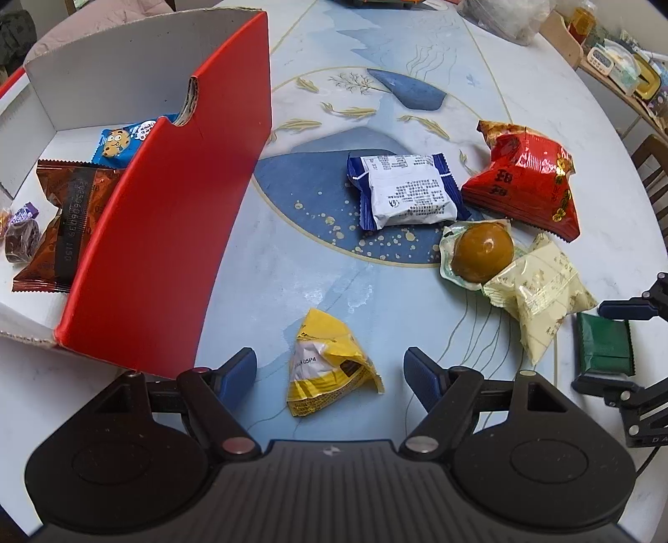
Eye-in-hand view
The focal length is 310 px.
* **point [167, 92] range from camera:** 19.8 cm.
* **lens-to-point [444, 251] distance:** 18.6 cm.
* **farther from camera (point [211, 197] vs point [364, 331]):** Point [364, 331].
* **camera range to point [260, 145]:** 21.6 cm.
* **camera-to-point [231, 135] distance:** 15.6 cm.
